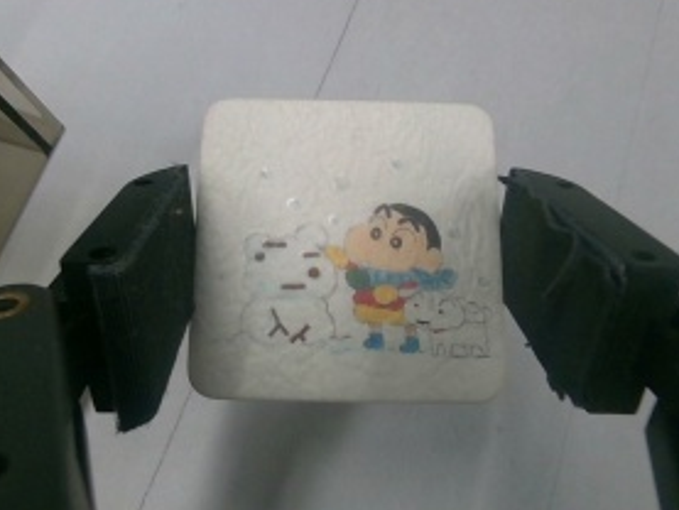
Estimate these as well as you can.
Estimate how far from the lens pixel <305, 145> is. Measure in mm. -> ~94 millimetres
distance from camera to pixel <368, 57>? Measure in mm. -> ~165 millimetres
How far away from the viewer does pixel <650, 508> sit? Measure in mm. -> ~129 millimetres
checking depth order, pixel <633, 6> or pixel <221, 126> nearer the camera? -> pixel <221, 126>
